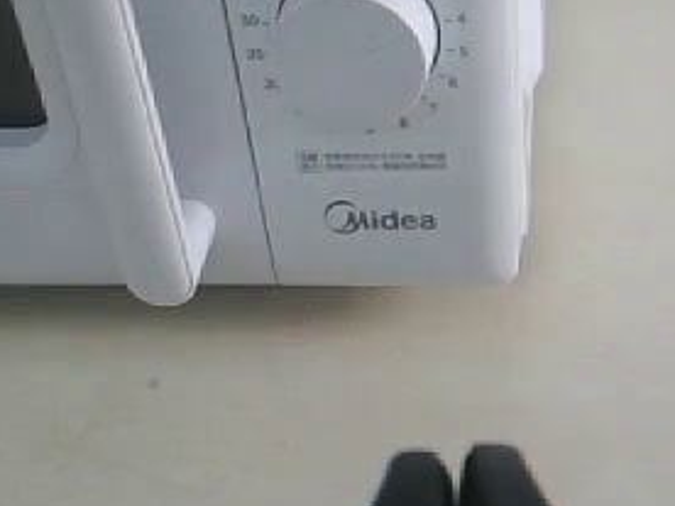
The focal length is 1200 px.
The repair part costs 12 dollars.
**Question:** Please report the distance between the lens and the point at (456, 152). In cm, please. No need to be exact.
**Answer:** 35cm

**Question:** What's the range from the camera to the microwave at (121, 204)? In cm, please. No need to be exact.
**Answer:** 35cm

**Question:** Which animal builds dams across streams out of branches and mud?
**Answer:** The beaver

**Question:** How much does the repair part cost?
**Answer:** The repair part costs 12 dollars.

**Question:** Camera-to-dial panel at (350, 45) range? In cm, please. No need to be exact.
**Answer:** 32cm

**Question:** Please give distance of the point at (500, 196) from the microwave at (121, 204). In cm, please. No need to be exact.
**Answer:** 11cm

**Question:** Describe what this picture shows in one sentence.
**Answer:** The lower front of a white Midea microwave sits on a pale surface, with two dark gripper tips at the bottom edge.

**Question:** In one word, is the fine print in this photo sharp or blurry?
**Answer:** Blurry

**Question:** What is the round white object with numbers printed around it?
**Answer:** A control knob

